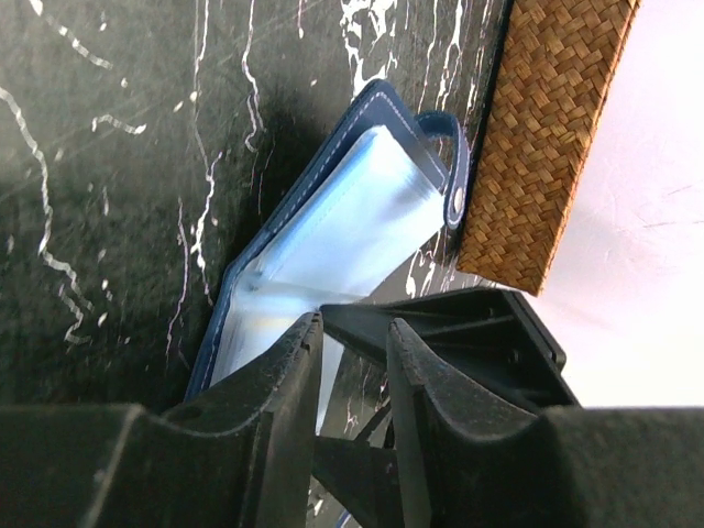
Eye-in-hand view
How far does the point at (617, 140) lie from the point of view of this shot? 60.6 centimeters.
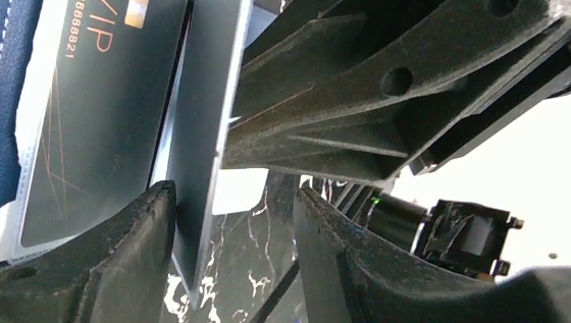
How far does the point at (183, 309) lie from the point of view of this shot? 23.4 centimeters.
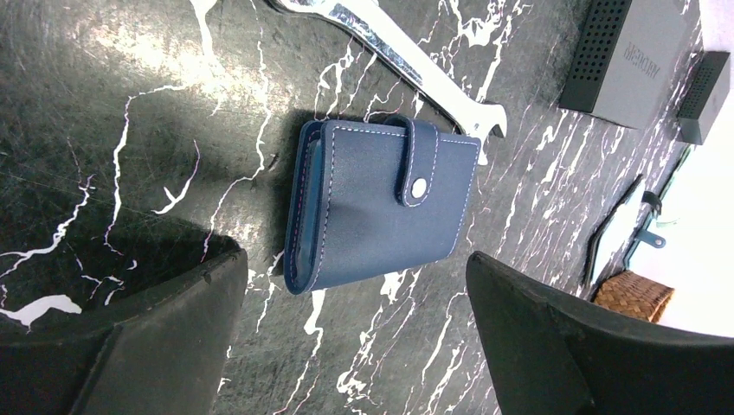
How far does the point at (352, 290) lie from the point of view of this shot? 20.5 centimeters.
